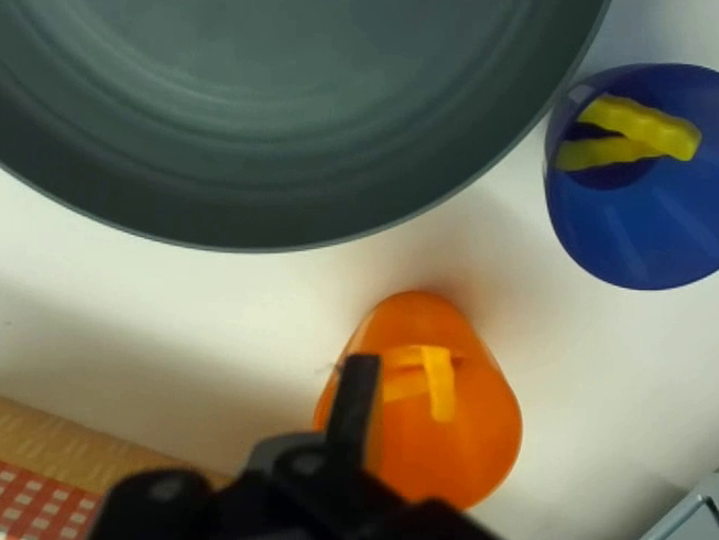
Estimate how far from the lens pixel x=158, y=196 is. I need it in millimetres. It's roughly 297 mm from the lens.
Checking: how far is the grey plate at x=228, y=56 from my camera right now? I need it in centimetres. 30.6 cm or so.
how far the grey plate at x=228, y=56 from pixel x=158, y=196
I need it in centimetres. My estimate is 5.8 cm.
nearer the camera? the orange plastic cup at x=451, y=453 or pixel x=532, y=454 I'd say the orange plastic cup at x=451, y=453.
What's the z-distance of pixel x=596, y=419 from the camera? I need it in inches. I'd estimate 14.8 in.
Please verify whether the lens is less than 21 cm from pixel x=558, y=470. No
